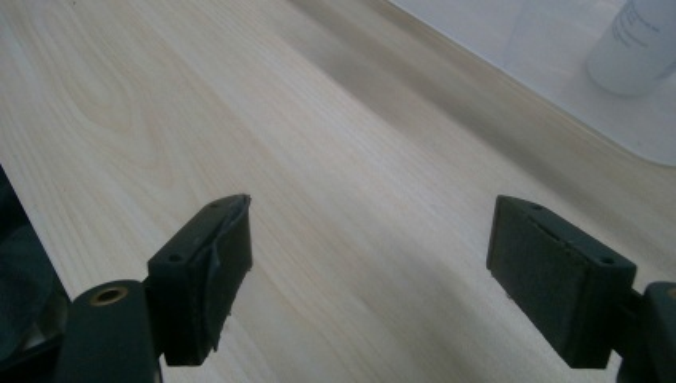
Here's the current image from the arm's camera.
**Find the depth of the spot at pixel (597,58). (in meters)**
Its depth is about 0.15 m.

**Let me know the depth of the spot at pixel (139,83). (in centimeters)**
Its depth is about 19 cm.

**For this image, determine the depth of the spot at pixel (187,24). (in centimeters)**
That's 20 cm.

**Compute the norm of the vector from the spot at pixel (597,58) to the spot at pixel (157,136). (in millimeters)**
I'd say 209 mm.

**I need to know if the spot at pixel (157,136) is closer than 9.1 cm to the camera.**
No.

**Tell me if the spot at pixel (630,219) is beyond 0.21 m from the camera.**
No.

